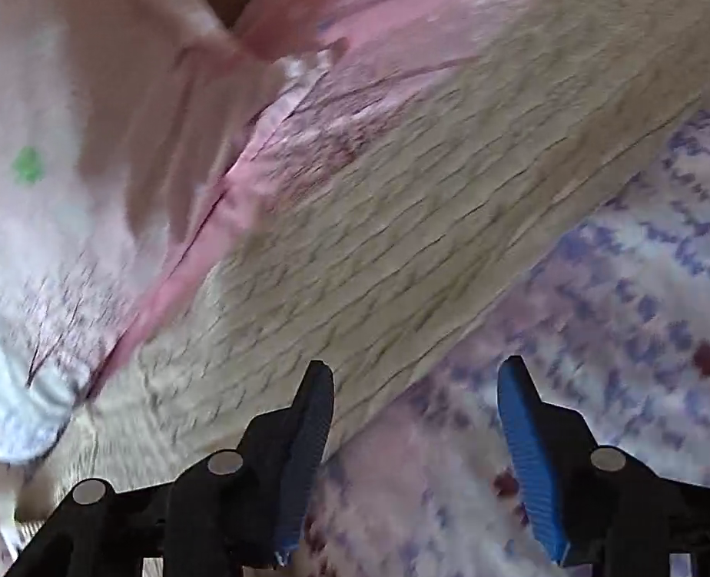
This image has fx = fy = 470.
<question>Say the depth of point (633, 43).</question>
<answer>Around 5.7 inches</answer>
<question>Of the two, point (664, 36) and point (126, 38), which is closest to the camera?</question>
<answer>Point (664, 36)</answer>
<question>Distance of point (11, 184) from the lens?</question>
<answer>Around 8.8 inches</answer>
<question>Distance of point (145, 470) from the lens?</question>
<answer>Around 10.1 inches</answer>
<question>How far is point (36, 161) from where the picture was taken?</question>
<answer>Around 8.9 inches</answer>
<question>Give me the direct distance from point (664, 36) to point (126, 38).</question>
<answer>Around 11.5 inches</answer>
